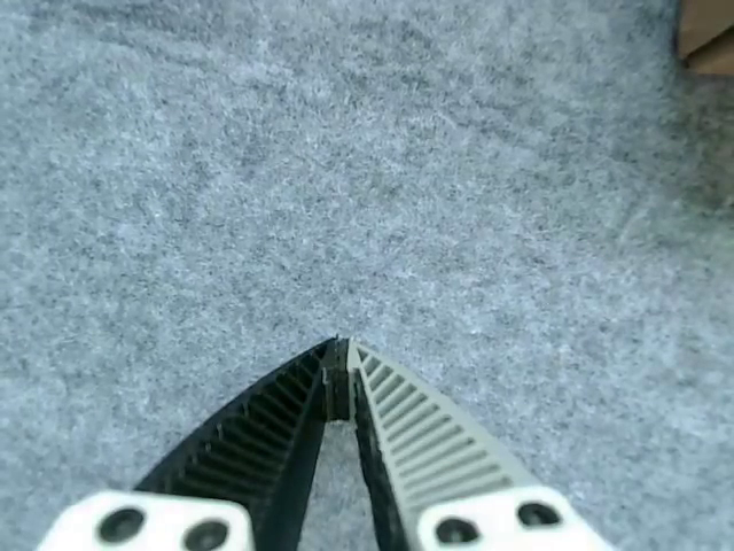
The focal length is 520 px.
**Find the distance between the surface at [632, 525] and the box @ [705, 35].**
113 mm

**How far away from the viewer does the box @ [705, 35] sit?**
107 mm

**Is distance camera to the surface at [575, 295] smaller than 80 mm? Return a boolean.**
false

